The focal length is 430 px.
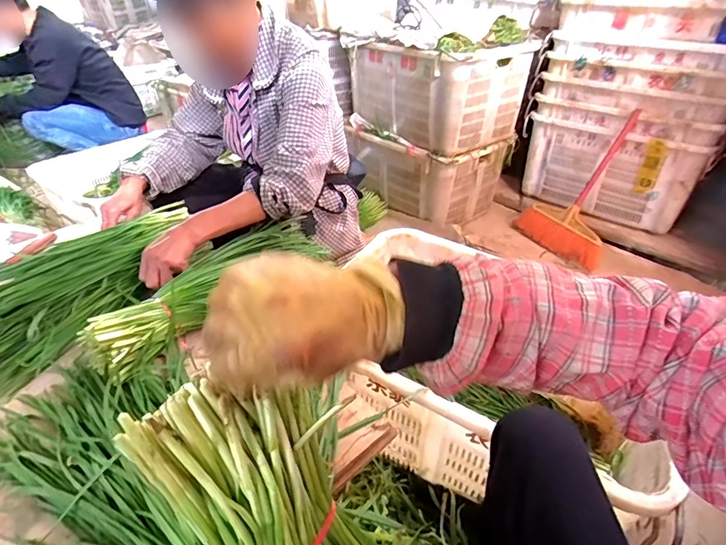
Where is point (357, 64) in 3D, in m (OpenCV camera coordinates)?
(-0.022, -0.801, 1.647)

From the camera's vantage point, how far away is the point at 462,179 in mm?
1568

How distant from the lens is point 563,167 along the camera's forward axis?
1.682m

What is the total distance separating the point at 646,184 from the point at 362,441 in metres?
1.455

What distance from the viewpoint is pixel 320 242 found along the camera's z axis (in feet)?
3.611

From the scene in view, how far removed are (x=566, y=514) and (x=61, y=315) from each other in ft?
2.586

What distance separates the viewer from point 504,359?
284 millimetres

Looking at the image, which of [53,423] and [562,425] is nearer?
[562,425]

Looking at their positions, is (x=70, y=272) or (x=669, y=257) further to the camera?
(x=669, y=257)

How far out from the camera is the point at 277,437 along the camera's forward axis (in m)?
0.284

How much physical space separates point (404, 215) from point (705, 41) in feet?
3.474

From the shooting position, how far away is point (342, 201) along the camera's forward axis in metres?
1.127

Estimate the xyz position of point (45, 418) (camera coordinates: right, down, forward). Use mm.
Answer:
(-440, 202, 597)

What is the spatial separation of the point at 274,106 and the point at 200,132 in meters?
0.283

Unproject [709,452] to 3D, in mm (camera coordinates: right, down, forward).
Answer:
(200, 104, 259)

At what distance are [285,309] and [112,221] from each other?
34.27 inches

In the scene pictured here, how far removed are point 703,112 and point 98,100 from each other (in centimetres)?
238.5

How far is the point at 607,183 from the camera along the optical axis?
1.600 metres

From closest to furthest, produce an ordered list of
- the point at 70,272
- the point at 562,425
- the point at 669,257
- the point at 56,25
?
the point at 562,425
the point at 70,272
the point at 669,257
the point at 56,25

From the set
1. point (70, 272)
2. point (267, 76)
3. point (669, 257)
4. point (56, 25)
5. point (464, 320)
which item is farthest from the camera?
point (56, 25)

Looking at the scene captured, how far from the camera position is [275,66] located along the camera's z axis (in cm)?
89.6

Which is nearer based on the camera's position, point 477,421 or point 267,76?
point 477,421

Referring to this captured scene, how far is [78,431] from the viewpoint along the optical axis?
56.9cm
